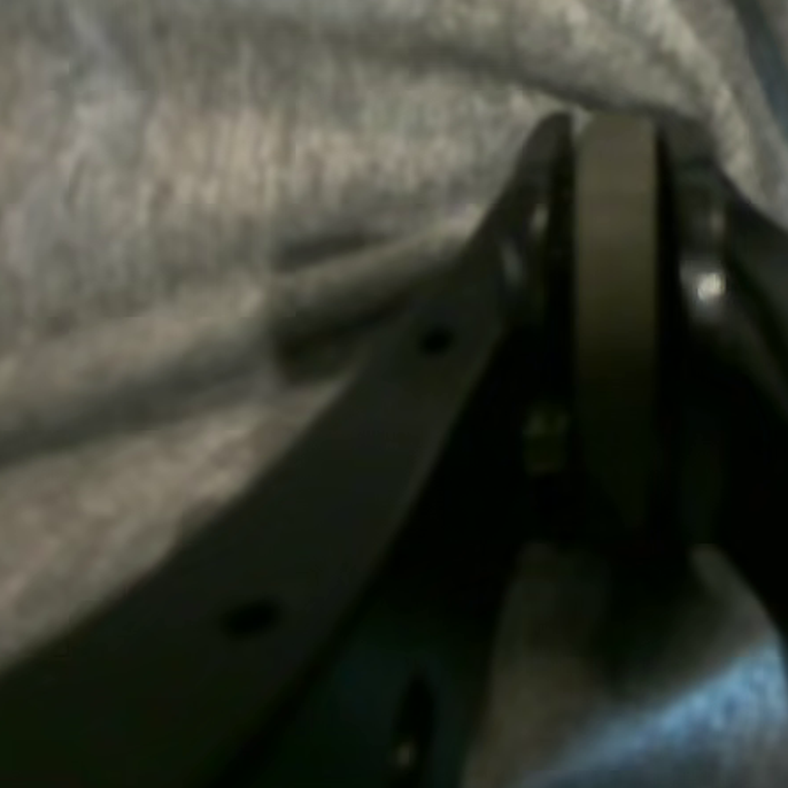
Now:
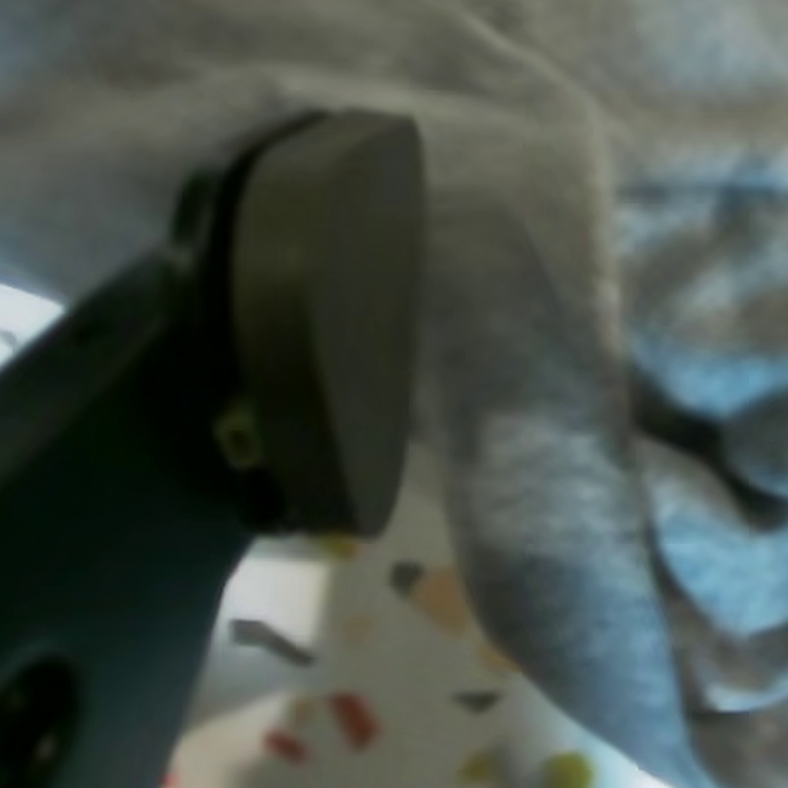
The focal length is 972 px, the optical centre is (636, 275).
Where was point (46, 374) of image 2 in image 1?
on the gripper
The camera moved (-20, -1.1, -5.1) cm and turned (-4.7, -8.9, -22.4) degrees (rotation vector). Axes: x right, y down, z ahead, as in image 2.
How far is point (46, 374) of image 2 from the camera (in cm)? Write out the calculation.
Same point in image 1: it moves with the camera, so can't triangulate
Estimated depth ≈ 7.3 cm
